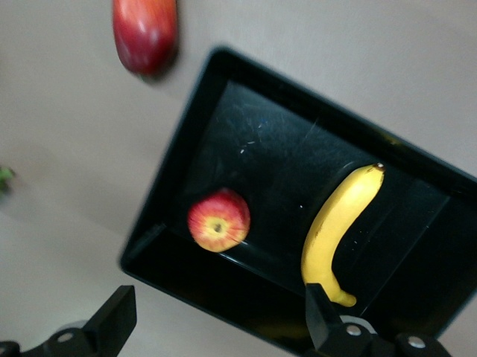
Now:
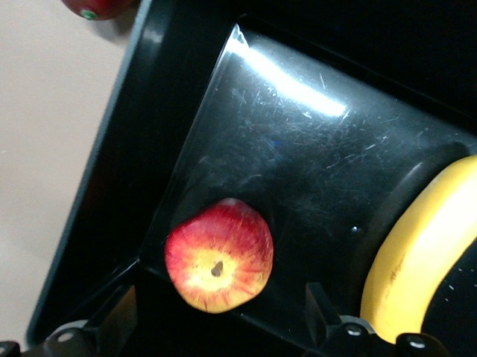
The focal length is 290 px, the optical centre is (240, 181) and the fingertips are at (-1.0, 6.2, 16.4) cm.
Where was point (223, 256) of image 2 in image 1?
[221, 221]
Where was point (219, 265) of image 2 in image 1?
[219, 226]
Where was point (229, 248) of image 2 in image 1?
[225, 216]
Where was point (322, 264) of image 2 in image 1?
[280, 227]
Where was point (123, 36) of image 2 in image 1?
[159, 83]
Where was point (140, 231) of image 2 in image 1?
[168, 207]
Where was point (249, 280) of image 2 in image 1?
[235, 234]
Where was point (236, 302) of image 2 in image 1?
[228, 246]
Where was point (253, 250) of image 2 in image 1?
[238, 217]
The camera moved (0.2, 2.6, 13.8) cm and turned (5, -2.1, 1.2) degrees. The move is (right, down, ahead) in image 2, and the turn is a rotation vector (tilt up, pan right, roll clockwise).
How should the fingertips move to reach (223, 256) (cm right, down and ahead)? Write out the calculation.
In image 1: (221, 221)
Lens distortion: small, but the point shifts too little to triangulate reliably
Depth by eye ≈ 16.9 cm
Right of the camera = (x − centre x) × depth / focal length = (223 − 240) × 16.9 / 290 = -1.0 cm
Down from the camera = (y − centre y) × depth / focal length = (256 − 181) × 16.9 / 290 = 4.4 cm
From the fingertips = (right, down, depth) − fingertips = (-1.0, 4.4, 16.9) − (-1.0, 6.2, 16.4) = (0.0, -1.8, 0.5) cm
Between the fingers? maybe
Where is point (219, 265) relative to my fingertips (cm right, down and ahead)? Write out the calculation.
In image 1: (219, 226)
Lens distortion: small, but the point shifts too little to triangulate reliably
Depth by eye ≈ 17.0 cm
Right of the camera = (x − centre x) × depth / focal length = (219 − 240) × 17.0 / 290 = -1.2 cm
Down from the camera = (y − centre y) × depth / focal length = (265 − 181) × 17.0 / 290 = 4.9 cm
From the fingertips = (right, down, depth) − fingertips = (-1.2, 4.9, 17.0) − (-1.0, 6.2, 16.4) = (-0.2, -1.3, 0.6) cm
Between the fingers? maybe
